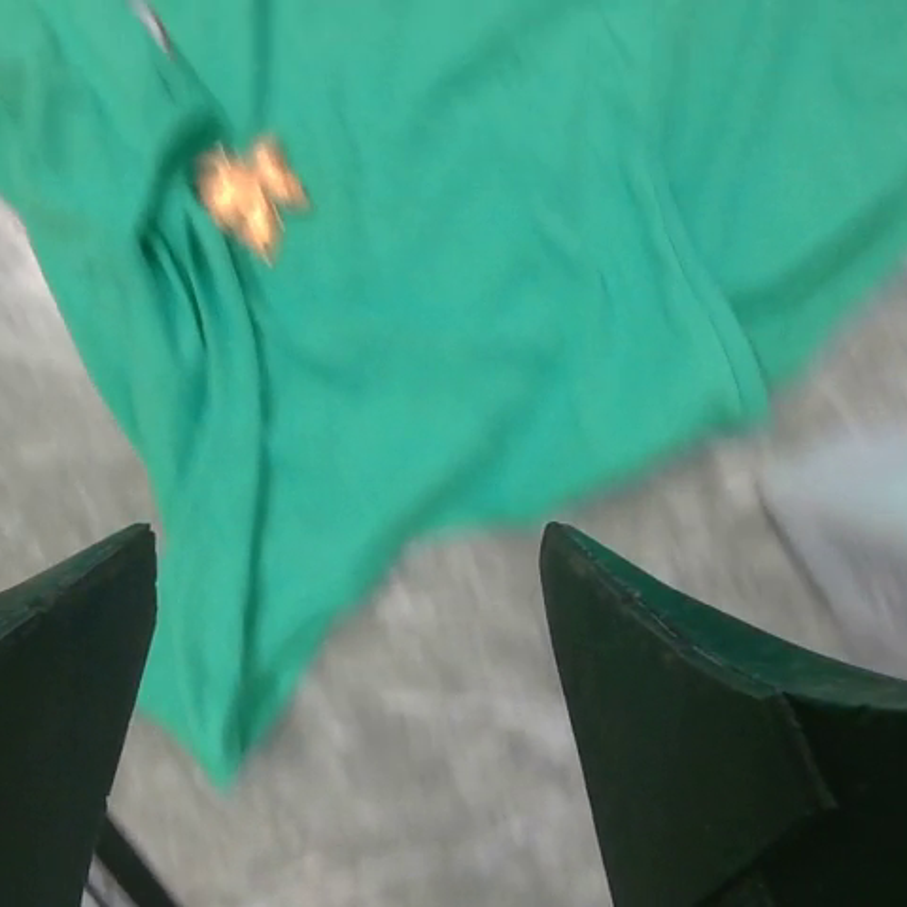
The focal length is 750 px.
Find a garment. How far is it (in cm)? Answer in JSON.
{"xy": [596, 222], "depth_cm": 30.5}
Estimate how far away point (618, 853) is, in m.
0.105
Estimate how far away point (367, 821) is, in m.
0.341
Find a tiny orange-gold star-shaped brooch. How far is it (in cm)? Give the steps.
Location: (242, 189)
Edge pixels: (221, 145), (281, 239)
Size in pixels = √((281 − 221)² + (239 − 145)²) = 112 px
Actual size ≈ 4.5 cm
Distance = focal length × actual size / size in pixels = 750 × 4.5 / 112 = 30.1 cm
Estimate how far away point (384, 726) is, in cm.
33.6
